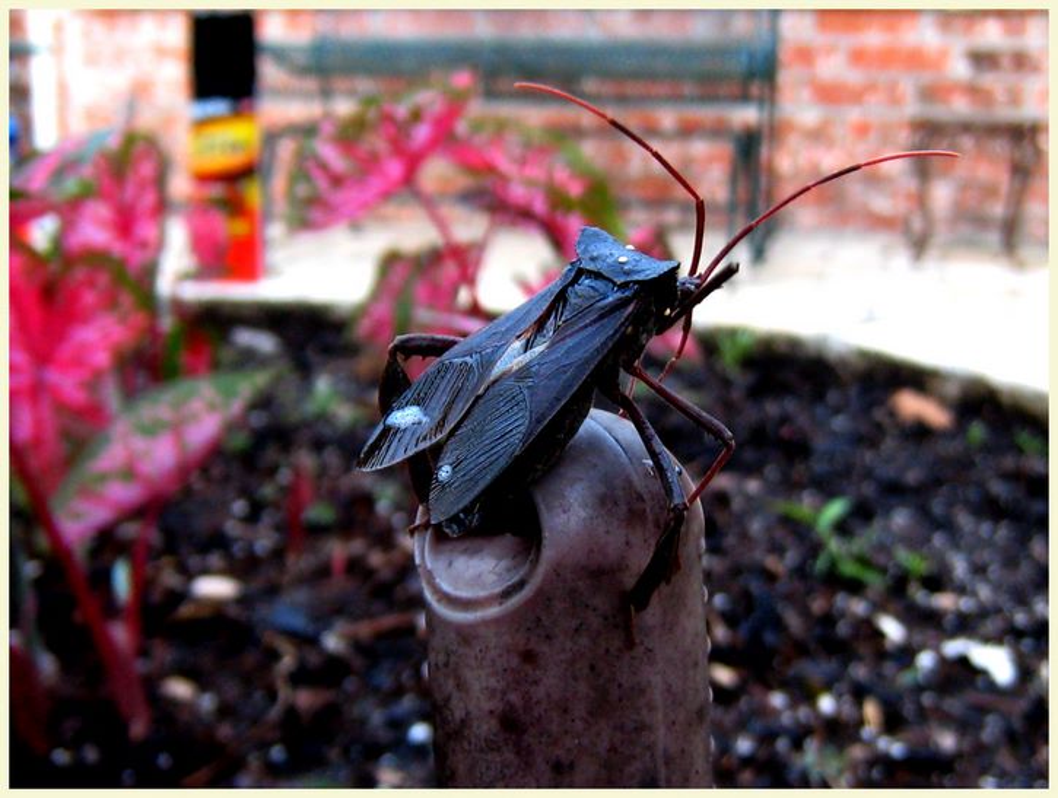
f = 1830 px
**Where along the depth axis is the black can cap at (x=224, y=54), counting from the camera?**
6.5 ft

**Checking: how far is the red brick at (x=866, y=22) from my camera right now?**
9.8 ft

**How far away from the viewer does pixel (x=80, y=327) sit?**
4.5 ft

